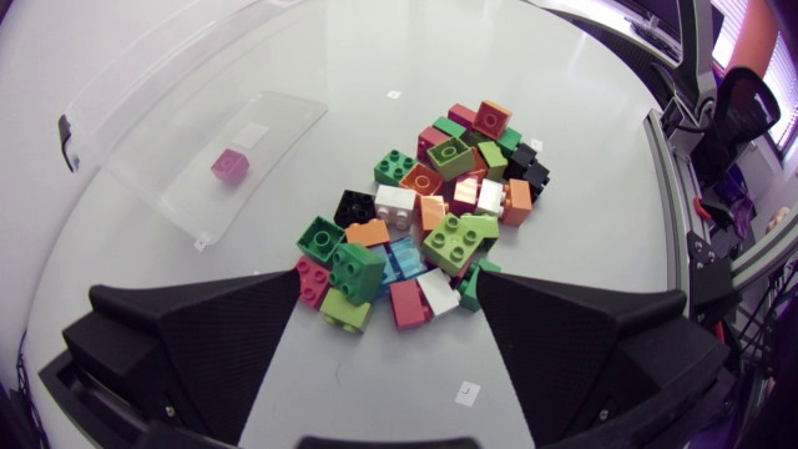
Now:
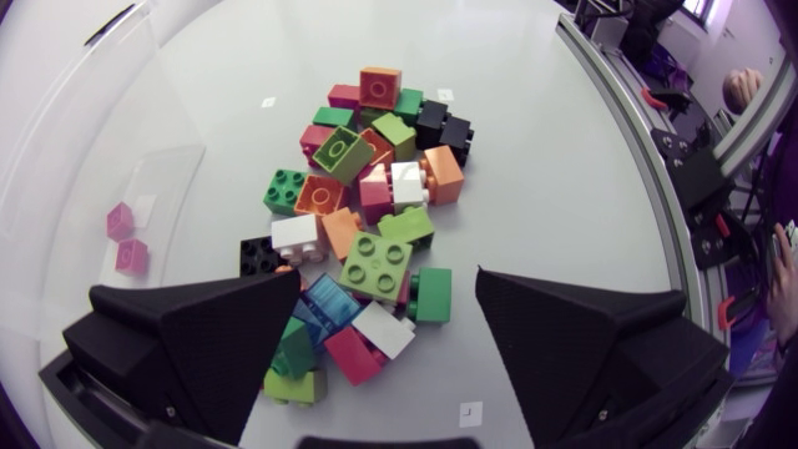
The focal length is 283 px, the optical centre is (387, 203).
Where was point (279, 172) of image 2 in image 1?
[394, 152]
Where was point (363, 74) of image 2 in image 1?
[483, 104]
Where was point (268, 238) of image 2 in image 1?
[371, 196]
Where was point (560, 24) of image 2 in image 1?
[648, 117]
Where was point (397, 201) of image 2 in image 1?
[479, 206]
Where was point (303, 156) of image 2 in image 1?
[416, 147]
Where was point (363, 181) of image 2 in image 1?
[459, 183]
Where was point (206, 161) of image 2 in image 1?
[326, 118]
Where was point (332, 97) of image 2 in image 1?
[451, 112]
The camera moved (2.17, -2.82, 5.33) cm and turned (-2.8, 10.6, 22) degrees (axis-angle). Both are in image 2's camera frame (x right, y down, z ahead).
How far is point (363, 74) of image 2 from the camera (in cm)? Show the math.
Same point in image 1: (483, 104)
Lens distortion: too large to triangulate
Depth by eye ≈ 21.6 cm
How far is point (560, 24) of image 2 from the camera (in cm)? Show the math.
Same point in image 1: (648, 117)
Lens distortion: too large to triangulate
Depth by eye ≈ 34.4 cm
